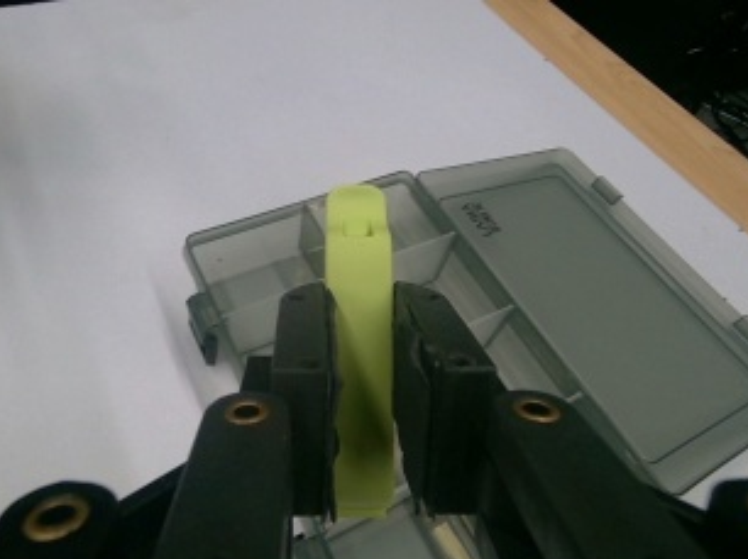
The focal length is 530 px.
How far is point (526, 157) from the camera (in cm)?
34.6
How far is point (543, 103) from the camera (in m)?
0.408
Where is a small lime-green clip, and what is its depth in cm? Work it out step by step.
Pixel: (358, 269)
Edge pixels: (359, 186), (359, 516)
Size in pixels = 516 - 186 = 330 px
Physical size ~ 5.6 cm
Distance from the camera = focal length * physical size / size in pixels = 530 * 5.6 / 330 = 9.0 cm
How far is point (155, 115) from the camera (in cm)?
36.6
